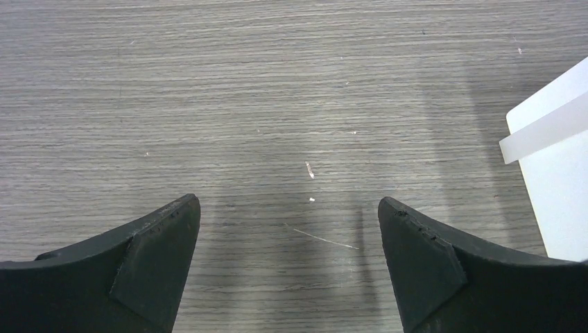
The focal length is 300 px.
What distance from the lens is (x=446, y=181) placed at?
173mm

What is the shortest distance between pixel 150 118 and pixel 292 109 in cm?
9.2

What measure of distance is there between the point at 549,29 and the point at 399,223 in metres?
0.192

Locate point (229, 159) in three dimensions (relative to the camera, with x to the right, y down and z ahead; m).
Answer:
(-0.039, -0.005, 0.182)

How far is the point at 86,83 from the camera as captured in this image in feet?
0.664

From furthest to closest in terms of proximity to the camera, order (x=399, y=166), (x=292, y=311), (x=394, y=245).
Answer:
1. (x=399, y=166)
2. (x=292, y=311)
3. (x=394, y=245)

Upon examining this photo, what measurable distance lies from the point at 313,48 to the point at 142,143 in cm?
12.8

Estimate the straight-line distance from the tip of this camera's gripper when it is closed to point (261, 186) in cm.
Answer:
3.3

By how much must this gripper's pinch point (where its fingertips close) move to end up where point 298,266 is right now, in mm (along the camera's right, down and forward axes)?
(5, 36, 14)

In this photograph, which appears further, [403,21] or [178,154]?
[403,21]

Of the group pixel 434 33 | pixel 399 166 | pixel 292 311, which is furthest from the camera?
pixel 434 33

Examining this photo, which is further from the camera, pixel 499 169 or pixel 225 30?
pixel 225 30

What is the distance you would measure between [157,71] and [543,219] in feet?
0.819

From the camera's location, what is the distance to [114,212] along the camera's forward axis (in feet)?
0.577

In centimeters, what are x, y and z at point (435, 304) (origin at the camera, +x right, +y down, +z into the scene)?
(4.3, 4.1, 9.0)

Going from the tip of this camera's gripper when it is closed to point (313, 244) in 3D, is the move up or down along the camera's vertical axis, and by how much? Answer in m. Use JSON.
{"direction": "down", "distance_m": 0.024}

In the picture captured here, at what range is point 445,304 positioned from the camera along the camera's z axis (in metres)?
0.084

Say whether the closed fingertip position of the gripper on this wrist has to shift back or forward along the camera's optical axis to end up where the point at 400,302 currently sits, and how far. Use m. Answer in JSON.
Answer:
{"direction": "back", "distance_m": 0.030}

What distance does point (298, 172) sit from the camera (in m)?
0.179

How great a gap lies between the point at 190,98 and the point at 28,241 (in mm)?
127

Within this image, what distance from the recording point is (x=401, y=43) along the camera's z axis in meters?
0.202

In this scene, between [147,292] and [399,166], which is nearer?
[147,292]

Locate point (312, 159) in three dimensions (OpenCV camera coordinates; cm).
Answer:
(1.1, -0.5, 18.0)

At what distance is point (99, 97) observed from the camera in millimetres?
199

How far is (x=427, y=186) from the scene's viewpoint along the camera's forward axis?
17.3 cm

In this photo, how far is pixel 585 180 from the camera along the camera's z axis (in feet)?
0.439

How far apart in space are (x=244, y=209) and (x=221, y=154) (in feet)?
0.122
